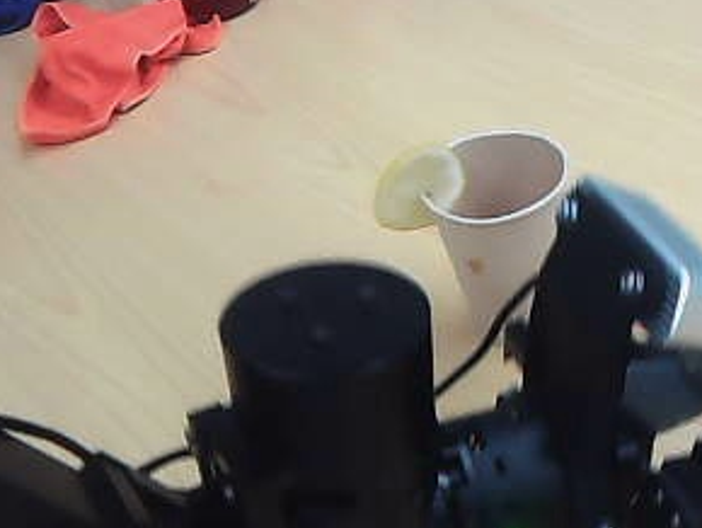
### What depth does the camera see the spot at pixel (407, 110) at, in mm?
~787 mm

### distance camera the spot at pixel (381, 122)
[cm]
~78.4 cm

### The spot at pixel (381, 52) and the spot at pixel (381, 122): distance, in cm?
~10.1 cm

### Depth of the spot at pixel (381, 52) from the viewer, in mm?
~864 mm

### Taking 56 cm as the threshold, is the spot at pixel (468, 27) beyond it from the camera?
Yes

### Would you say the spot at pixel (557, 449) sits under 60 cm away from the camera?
Yes

